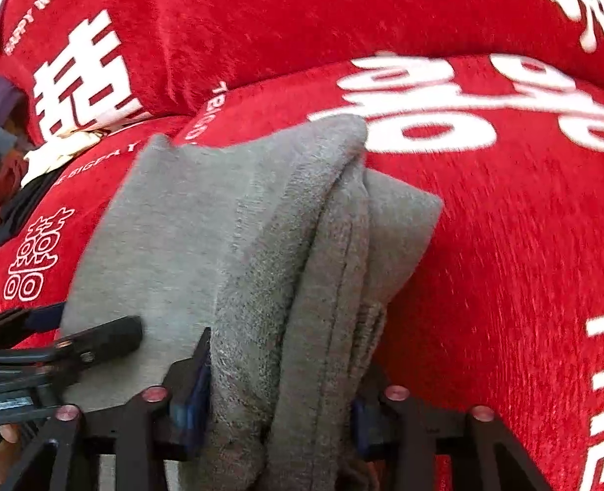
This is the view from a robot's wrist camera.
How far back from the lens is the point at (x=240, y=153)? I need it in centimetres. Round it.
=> Around 21 cm
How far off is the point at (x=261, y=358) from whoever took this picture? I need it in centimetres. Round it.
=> Around 9 cm
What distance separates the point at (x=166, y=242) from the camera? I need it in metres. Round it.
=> Around 0.17 m
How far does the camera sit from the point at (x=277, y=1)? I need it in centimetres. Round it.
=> Around 28 cm
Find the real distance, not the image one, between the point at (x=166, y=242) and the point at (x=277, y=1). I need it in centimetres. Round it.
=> Around 32 cm
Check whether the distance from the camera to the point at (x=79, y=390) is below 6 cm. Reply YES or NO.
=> NO
